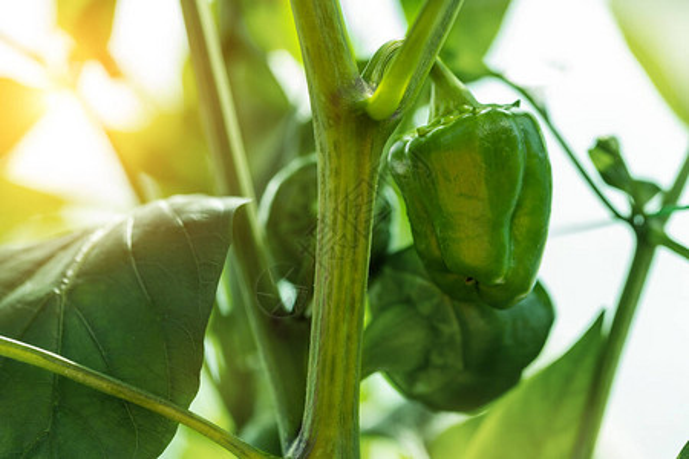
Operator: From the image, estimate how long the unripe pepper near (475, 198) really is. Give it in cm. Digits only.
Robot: 8.0
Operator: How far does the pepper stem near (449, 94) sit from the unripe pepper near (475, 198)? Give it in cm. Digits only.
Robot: 4.3
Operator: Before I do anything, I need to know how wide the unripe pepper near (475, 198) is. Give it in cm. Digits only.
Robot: 4.9
